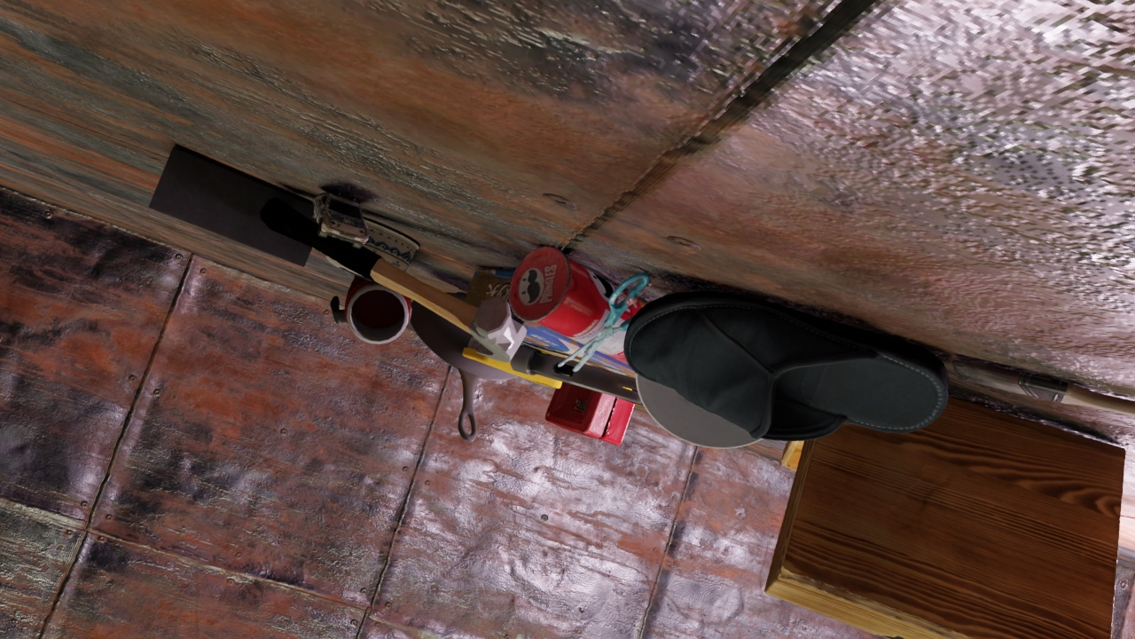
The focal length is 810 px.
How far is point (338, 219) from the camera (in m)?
0.803
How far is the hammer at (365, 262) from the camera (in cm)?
88.4
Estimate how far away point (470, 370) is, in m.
1.146
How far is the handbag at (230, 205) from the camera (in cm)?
101.2
